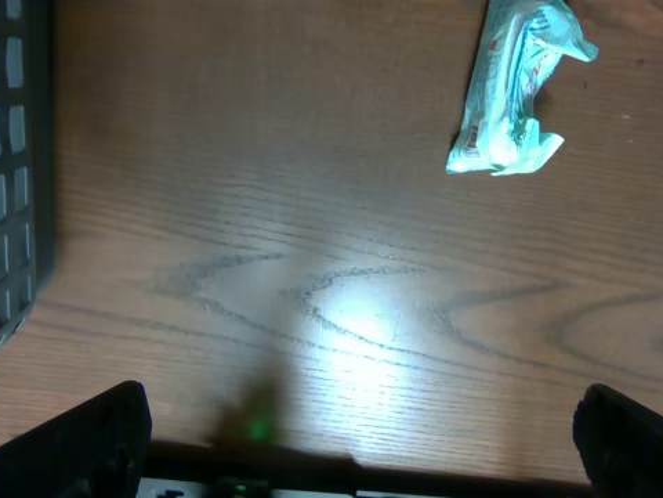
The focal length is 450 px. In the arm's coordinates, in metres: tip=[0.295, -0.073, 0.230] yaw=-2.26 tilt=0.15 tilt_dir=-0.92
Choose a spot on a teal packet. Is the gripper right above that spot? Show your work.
Teal packet: pixel (532, 33)
Going straight down, the gripper lands at: (348, 194)
Offset right in the picture ≈ 0.101 m
Offset up in the picture ≈ 0.100 m
Picture right, in the arm's axes = (cos(yaw), sin(yaw)) = (cos(-2.26), sin(-2.26)) = (-0.636, -0.772)
Picture up, in the arm's axes = (-sin(yaw), cos(yaw)) = (0.772, -0.636)
Move = offset right * picture right + offset up * picture up = 0.101 * (-0.636, -0.772) + 0.100 * (0.772, -0.636) = (0.013, -0.142) m
Goal = tip + move = (0.295, -0.073) + (0.013, -0.142) = (0.308, -0.215) m
Distance to move = sqrt(0.013^2 + (-0.142)^2) = 0.143 m
Lined up (within 0.02 m)? 0.143 >= 0.02, so no
